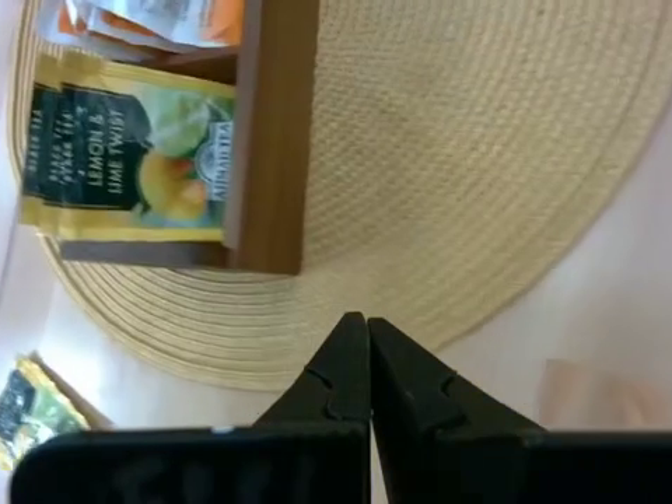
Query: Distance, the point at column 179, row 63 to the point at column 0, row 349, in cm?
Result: Approx. 22.8 centimetres.
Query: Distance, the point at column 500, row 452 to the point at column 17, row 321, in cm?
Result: Approx. 32.3 centimetres.
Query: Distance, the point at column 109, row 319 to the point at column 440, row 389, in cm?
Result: Approx. 23.4 centimetres.
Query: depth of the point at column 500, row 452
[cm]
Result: Approx. 4.2 centimetres.
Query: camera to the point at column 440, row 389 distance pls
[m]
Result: Approx. 0.069 metres.
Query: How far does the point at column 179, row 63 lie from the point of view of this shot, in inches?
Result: Approx. 7.2 inches.
